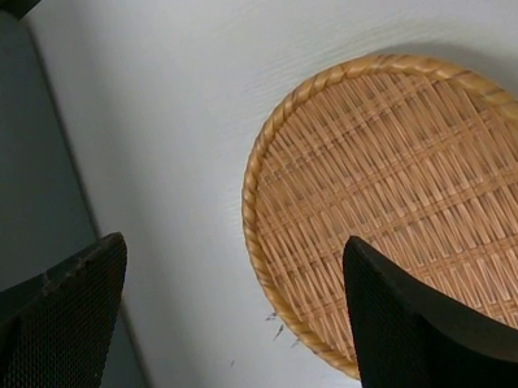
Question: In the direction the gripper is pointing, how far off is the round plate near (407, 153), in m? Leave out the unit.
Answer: 0.089

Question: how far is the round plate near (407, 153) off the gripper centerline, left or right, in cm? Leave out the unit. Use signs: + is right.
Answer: 8.0

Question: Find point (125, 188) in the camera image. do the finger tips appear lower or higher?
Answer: lower

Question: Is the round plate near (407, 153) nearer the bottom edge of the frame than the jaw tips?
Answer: no

